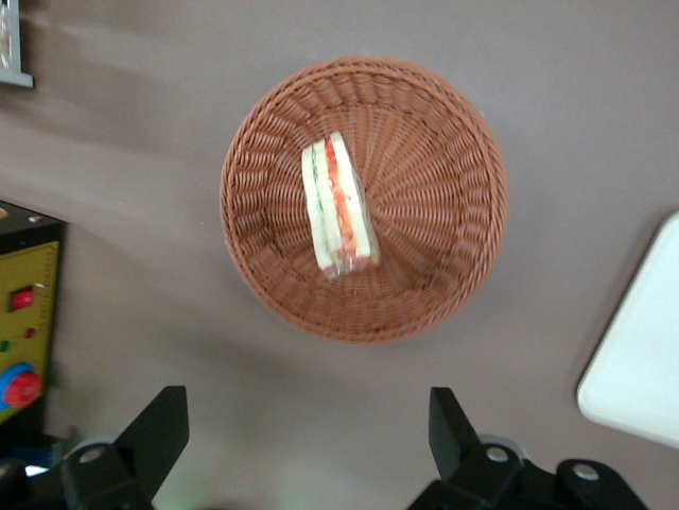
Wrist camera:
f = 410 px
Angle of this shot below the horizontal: 75°
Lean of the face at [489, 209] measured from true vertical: 26°
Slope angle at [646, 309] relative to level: 1°
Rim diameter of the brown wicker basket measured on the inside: 28 cm
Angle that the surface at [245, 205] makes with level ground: 60°
